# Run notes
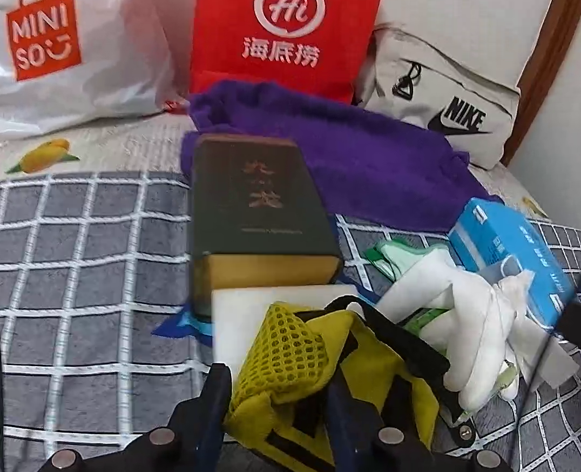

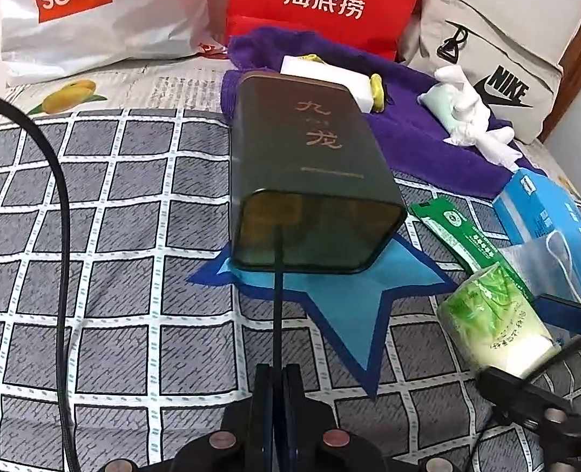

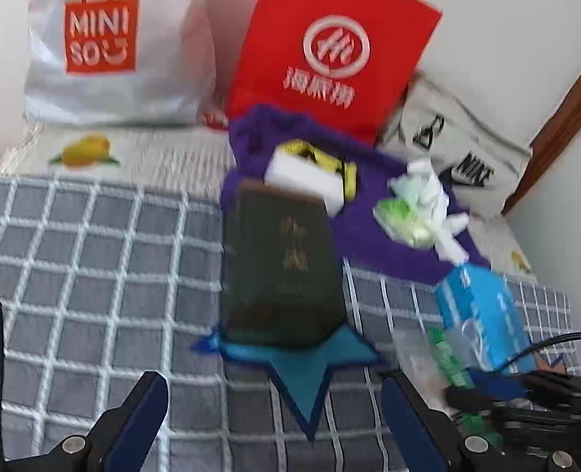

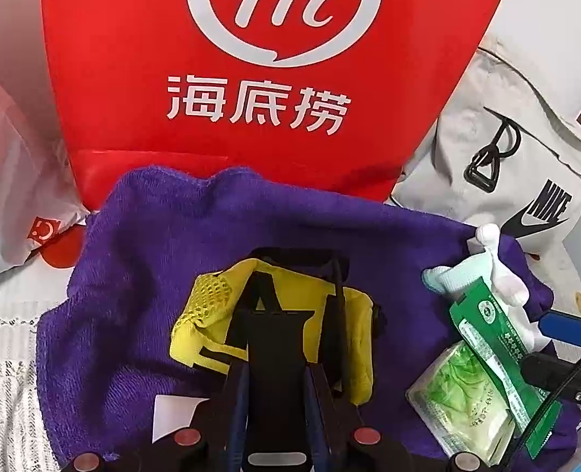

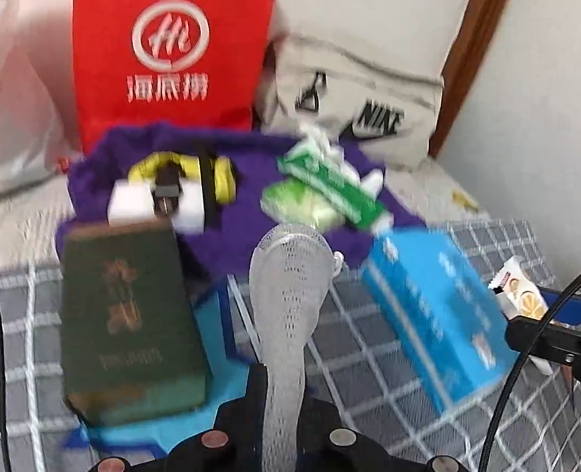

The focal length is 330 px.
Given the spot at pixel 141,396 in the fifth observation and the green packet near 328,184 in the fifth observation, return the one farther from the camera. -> The green packet near 328,184 in the fifth observation.
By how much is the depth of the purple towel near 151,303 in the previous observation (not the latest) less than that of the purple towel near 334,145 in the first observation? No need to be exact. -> 9 inches.
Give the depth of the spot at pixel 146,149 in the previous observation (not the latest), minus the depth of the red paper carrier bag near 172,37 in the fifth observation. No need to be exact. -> -5 inches.
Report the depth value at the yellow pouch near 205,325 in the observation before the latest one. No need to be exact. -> Roughly 6 inches.
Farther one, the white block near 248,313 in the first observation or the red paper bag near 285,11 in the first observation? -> The red paper bag.
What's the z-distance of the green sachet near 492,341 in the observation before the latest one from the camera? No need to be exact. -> Roughly 7 inches.
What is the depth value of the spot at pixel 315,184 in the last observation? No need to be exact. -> Roughly 14 inches.
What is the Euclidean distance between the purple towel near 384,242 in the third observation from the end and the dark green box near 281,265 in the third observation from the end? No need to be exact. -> Roughly 6 inches.
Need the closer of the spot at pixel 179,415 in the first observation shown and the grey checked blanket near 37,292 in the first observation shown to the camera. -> The spot at pixel 179,415 in the first observation shown.
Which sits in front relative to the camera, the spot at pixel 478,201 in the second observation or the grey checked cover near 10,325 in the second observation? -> The grey checked cover near 10,325 in the second observation.
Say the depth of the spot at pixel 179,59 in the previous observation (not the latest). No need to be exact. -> Roughly 5 inches.
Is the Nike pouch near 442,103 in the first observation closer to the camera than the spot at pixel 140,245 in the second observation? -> Nope.
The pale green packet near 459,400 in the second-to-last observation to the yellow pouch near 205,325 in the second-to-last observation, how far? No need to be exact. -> Roughly 6 inches.
